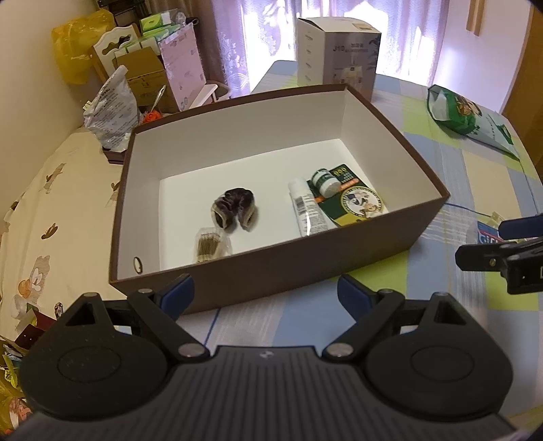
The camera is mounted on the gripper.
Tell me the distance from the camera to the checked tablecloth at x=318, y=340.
Checked tablecloth not found.

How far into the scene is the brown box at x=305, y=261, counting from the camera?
232 millimetres.

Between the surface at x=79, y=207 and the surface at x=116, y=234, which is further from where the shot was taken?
The surface at x=79, y=207.

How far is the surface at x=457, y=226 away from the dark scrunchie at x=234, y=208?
346 millimetres.

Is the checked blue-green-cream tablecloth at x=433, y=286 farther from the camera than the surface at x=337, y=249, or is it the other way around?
Checked blue-green-cream tablecloth not visible.

